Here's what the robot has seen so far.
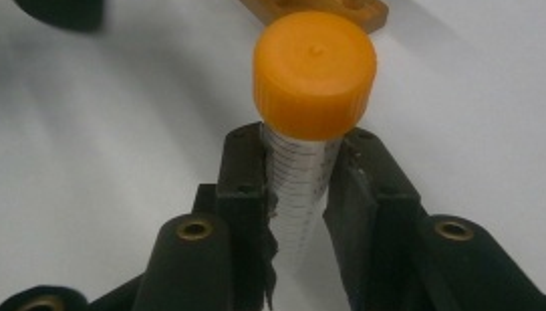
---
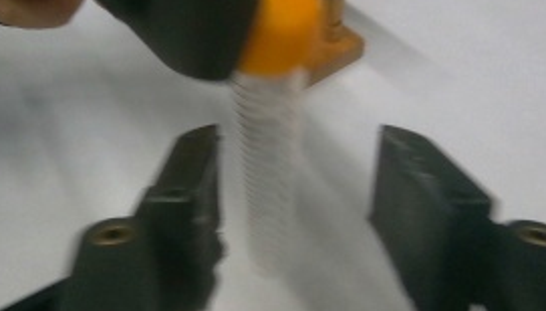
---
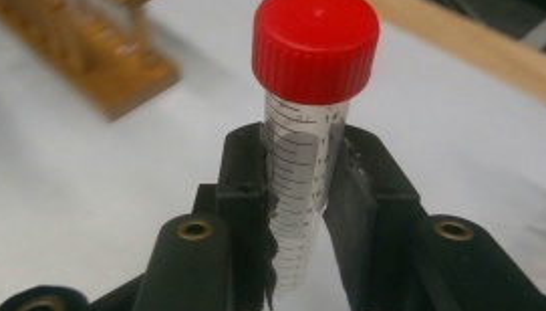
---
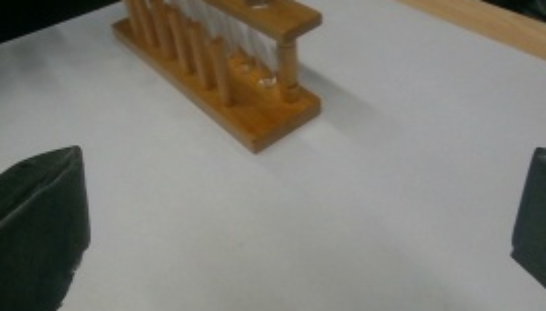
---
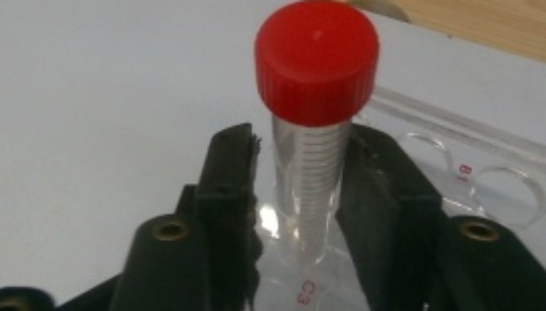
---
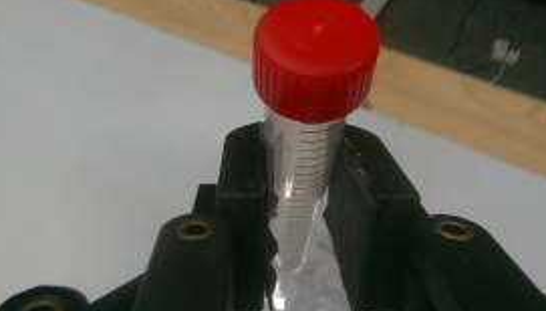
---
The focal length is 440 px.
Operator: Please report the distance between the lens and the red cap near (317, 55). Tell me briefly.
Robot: It's 6.1 centimetres away.
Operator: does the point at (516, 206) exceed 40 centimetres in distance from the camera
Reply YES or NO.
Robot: NO
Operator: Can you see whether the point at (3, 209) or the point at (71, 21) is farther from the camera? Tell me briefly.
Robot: The point at (71, 21) is deeper.
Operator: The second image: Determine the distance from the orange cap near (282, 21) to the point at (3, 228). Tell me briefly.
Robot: Approximately 22.4 centimetres.
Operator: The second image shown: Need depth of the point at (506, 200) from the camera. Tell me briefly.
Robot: I'd estimate 24.1 centimetres.
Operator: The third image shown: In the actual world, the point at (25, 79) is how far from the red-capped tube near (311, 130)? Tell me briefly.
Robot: ~33.2 centimetres
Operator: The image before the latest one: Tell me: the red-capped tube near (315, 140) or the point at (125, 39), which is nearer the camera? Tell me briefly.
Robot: the red-capped tube near (315, 140)
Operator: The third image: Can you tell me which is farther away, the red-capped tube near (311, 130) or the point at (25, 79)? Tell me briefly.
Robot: The point at (25, 79), I'd say.
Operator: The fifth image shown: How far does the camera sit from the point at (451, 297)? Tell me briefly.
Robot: Depth: 7.0 centimetres.
